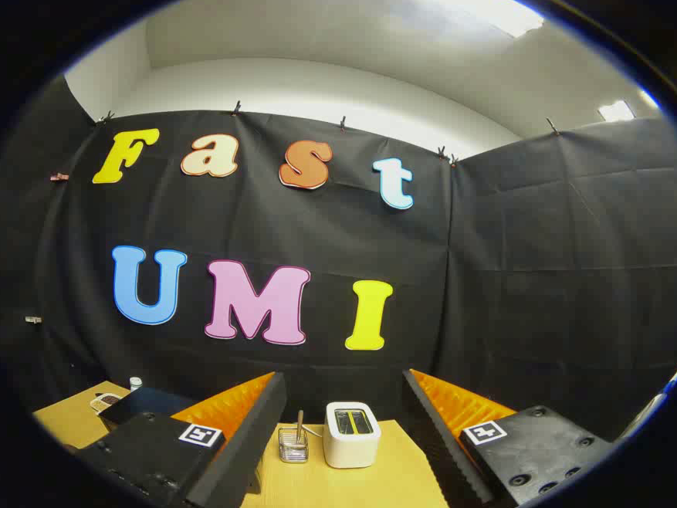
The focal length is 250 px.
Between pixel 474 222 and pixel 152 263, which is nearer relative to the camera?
pixel 152 263

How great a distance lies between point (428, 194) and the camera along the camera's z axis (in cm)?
99.7

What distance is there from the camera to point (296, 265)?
0.794 meters

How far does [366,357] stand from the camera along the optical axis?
0.811 meters

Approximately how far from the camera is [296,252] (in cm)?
80.1

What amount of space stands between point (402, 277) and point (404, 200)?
351 mm

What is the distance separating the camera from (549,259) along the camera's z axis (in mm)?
632

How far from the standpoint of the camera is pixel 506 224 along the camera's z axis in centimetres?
81.6

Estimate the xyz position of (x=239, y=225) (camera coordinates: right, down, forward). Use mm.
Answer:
(-322, -109, 761)

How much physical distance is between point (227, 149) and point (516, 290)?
1.221 meters

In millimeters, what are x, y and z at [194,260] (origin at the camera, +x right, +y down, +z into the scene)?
(-466, 21, 706)

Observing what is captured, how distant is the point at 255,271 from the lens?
2.486ft

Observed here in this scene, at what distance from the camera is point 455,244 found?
0.996 meters

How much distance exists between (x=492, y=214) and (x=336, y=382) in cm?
97.0

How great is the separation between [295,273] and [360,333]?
326 mm

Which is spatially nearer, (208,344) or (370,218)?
(208,344)
